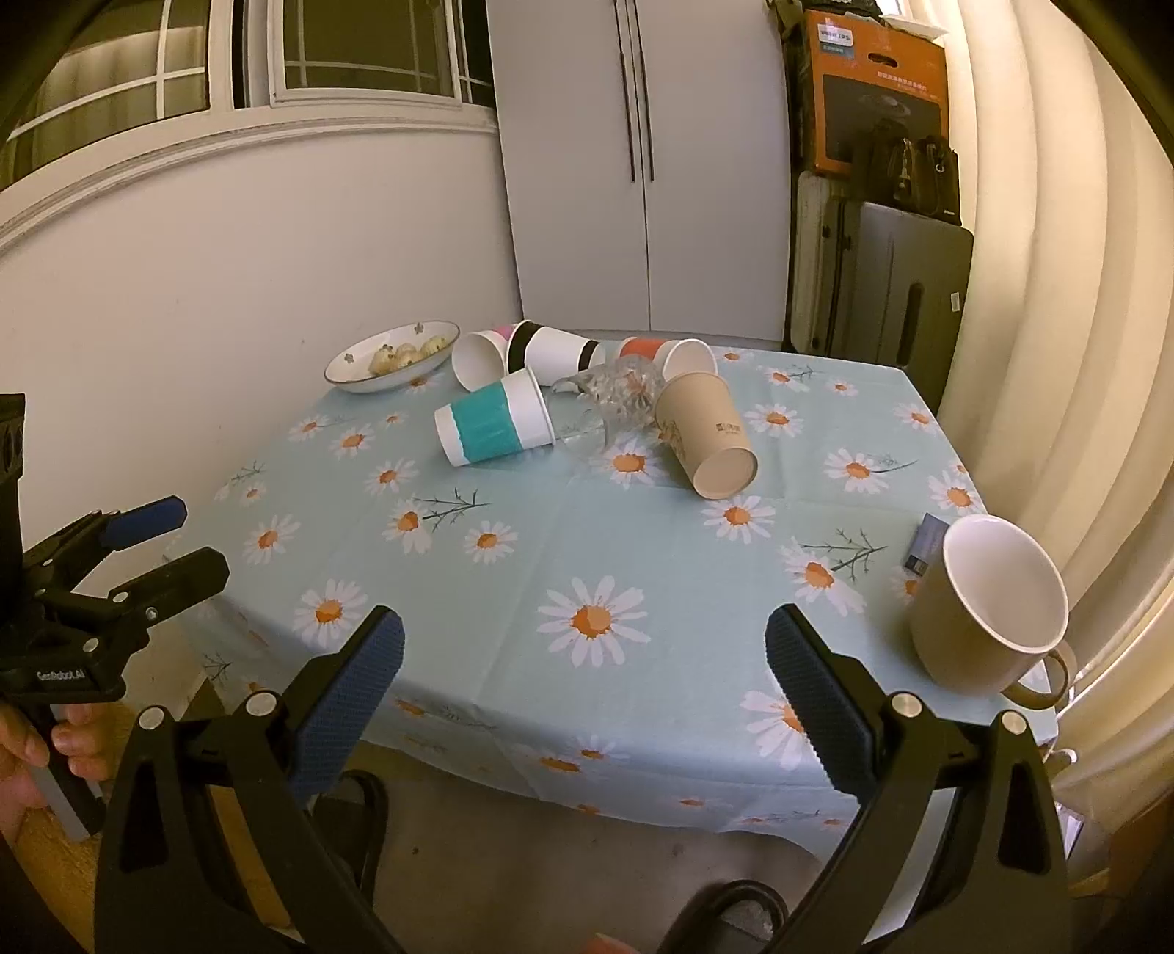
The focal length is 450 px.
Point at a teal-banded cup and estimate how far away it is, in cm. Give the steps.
Location: (503, 419)
Opposite edges: (440, 441), (544, 403)
Size in pixels = √((544 - 440)² + (441 - 403)²) = 111 px
Actual size ≈ 9.2 cm
Depth = focal length · actual size / size in pixels = 450 · 9.2 / 111 = 37.3 cm
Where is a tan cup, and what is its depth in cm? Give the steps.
Location: (695, 412)
Opposite edges: (673, 448), (741, 421)
Size in pixels = √((741 - 673)² + (448 - 421)²) = 73 px
Actual size ≈ 5.5 cm
Depth = focal length · actual size / size in pixels = 450 · 5.5 / 73 = 33.9 cm
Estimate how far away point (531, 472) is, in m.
0.38
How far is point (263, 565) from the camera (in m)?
0.32
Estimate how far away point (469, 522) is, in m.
0.34
